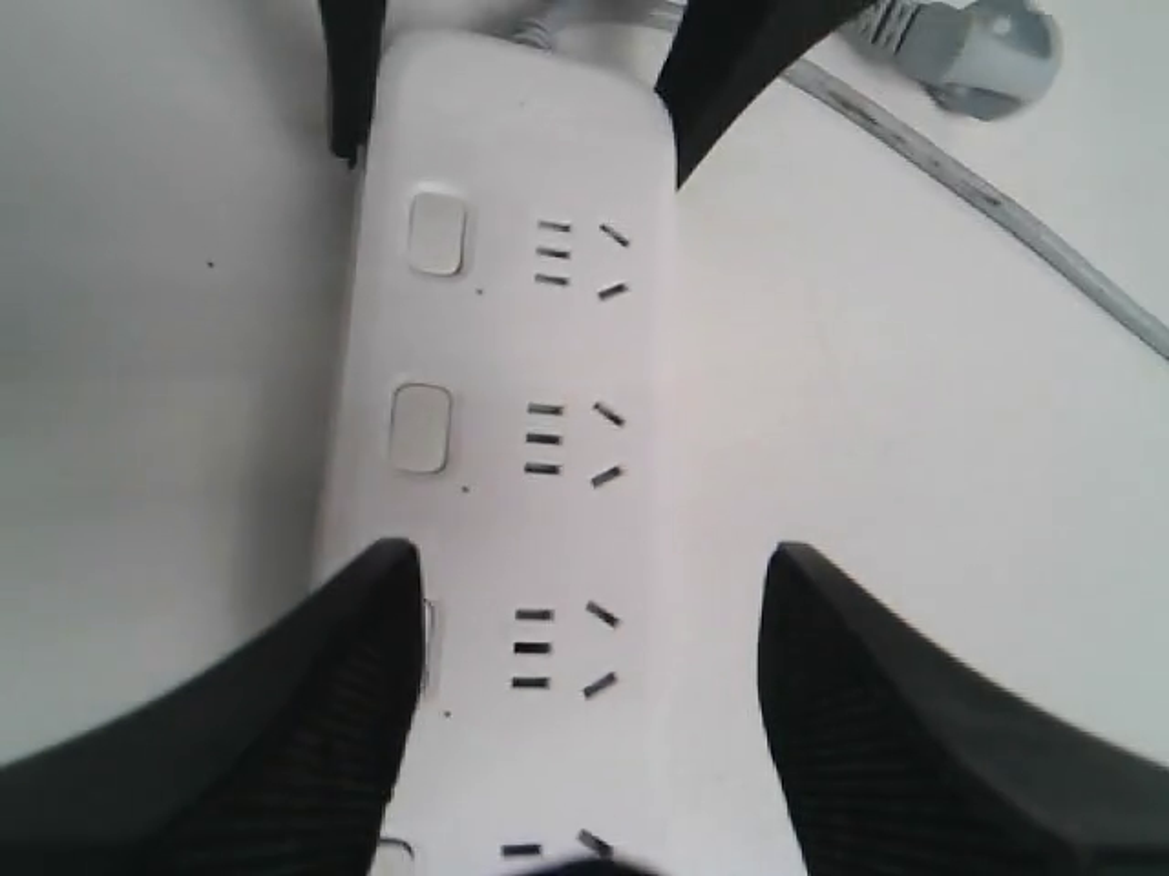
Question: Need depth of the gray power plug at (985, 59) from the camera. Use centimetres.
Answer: about 25.6 cm

